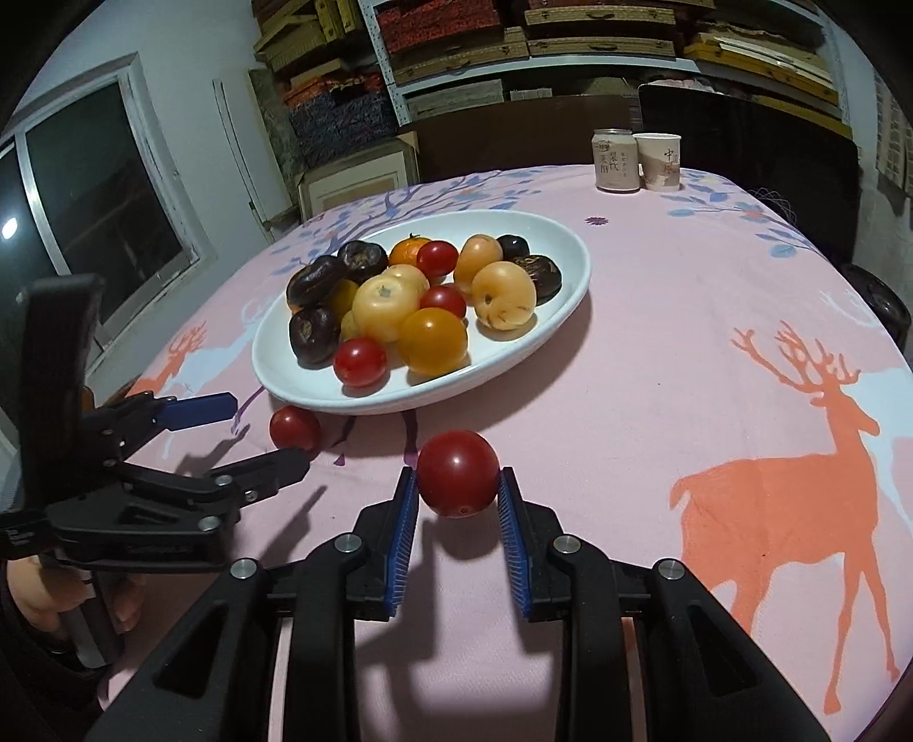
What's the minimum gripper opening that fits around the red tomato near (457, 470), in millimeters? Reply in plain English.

The real-world width of the red tomato near (457, 470) is close to 27 millimeters.

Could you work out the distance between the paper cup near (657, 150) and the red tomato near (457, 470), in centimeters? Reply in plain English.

Measured point to point, the paper cup near (657, 150) and the red tomato near (457, 470) are 49.1 centimeters apart.

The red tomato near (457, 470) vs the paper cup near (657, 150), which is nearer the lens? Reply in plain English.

Out of the red tomato near (457, 470) and the paper cup near (657, 150), closest to the camera is the red tomato.

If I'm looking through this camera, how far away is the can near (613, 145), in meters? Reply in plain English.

Relative to the camera, the can near (613, 145) sits at a depth of 0.348 meters.

